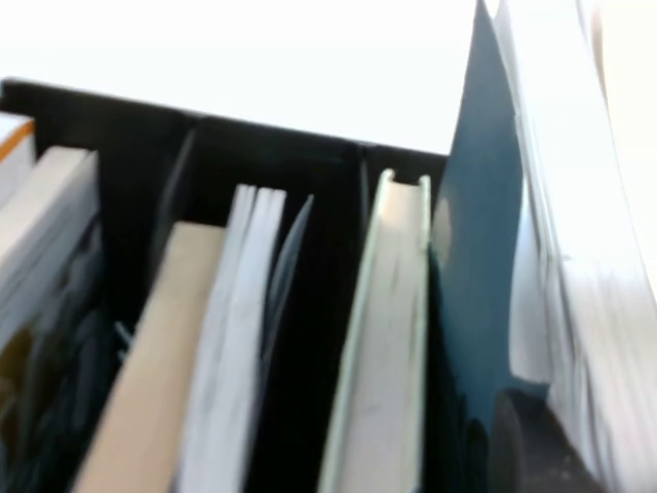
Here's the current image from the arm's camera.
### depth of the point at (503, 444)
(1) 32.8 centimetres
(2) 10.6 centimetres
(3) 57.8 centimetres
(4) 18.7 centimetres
2

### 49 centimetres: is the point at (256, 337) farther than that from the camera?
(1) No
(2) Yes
1

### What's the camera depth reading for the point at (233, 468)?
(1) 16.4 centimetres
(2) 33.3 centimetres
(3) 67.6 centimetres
1

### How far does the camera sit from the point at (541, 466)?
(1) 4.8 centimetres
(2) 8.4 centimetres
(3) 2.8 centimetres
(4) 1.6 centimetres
2

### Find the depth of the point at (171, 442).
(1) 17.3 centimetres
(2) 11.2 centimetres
1

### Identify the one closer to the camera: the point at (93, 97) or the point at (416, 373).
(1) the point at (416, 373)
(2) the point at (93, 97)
1

